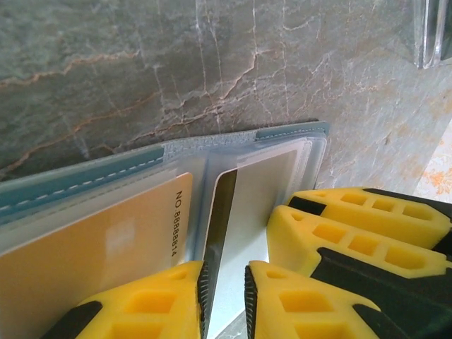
> Turned a quarter turn clockwise, would the grey card located at 263,187 sit above the tan card located at 92,247 in the picture?
no
> If depth keying removed only the more distant of the grey card located at 263,187 and the tan card located at 92,247, would the tan card located at 92,247 disappear from the picture?
no
> If the tan card located at 92,247 tows the grey card located at 263,187 behind it, which way is the pair heading in the image, left or right?
left
> Suppose a leash fixed at the camera lets a toy go as far as the grey card located at 263,187 at most. Could the toy get to the tan card located at 92,247?
yes
> If the robot must leave behind whichever item appears nearer the bottom of the photo, which of the grey card located at 263,187 or the tan card located at 92,247 does it take?
the grey card
